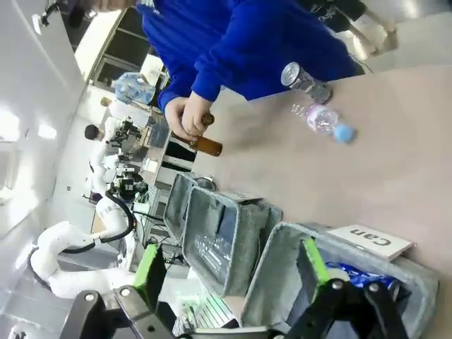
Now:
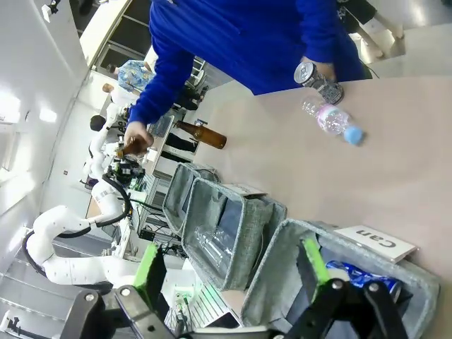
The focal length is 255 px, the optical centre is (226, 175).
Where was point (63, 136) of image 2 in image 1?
[64, 152]
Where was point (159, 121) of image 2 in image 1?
[158, 132]
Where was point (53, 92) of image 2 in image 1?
[51, 108]
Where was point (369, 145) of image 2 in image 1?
[361, 144]
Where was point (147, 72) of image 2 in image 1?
[143, 84]
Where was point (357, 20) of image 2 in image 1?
[348, 18]
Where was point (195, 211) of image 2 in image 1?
[194, 219]
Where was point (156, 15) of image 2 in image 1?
[147, 26]
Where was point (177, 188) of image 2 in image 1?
[177, 198]
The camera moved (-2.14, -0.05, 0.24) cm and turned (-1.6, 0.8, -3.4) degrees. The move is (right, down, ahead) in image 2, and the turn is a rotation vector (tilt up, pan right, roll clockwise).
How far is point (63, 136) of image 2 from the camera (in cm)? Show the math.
In image 1: (64, 152)
Lens distortion: too large to triangulate
Depth by eye ≈ 449.5 cm
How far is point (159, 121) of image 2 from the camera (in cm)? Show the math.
In image 1: (158, 132)
Lens distortion: small
With the camera's turn undone = (158, 132) rotated by (1.6, -0.8, 3.4) degrees = (157, 120)
Parallax in x = 157 - 159 = -2 px, too small to triangulate
Depth by eye ≈ 229.3 cm
